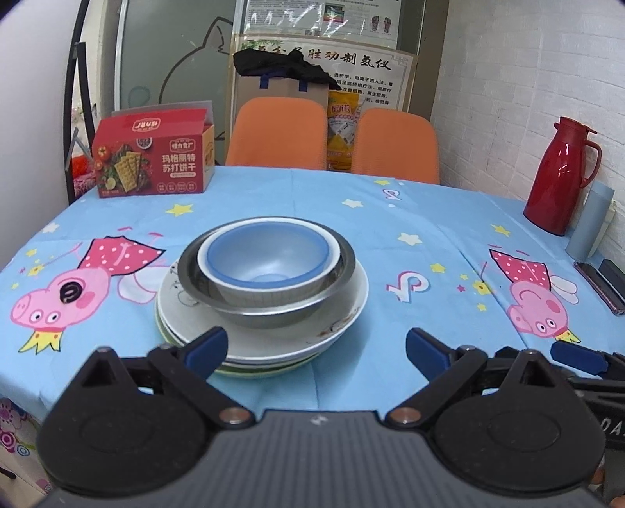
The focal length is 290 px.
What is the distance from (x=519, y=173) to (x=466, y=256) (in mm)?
655

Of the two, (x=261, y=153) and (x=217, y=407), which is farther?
(x=261, y=153)

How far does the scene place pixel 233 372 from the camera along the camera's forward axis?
19.5 centimetres

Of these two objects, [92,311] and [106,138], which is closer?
[92,311]

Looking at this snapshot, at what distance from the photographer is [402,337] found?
0.859 ft

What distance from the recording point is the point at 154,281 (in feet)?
0.92

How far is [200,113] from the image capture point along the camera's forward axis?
0.44 metres

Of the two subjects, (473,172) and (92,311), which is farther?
(473,172)

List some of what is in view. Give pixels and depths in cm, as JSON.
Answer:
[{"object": "red flask", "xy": [558, 175], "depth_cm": 51.4}, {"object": "cracker box", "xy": [153, 159], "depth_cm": 43.2}, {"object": "table", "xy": [390, 219], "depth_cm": 48.2}, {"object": "steel bowl", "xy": [272, 300], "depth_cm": 19.3}]

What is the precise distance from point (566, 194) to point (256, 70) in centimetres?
127.5

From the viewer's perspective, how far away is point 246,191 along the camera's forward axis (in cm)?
51.2

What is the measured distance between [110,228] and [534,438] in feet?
1.64

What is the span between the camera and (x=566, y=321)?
0.29 metres

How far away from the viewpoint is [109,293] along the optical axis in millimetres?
250

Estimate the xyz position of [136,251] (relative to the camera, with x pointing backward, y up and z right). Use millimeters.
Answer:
(-319, 12, -239)

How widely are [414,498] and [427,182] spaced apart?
3.967 feet

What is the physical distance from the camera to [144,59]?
44.12 inches

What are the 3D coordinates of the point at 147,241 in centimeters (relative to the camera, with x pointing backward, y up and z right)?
(-34.3, 2.5, -23.7)
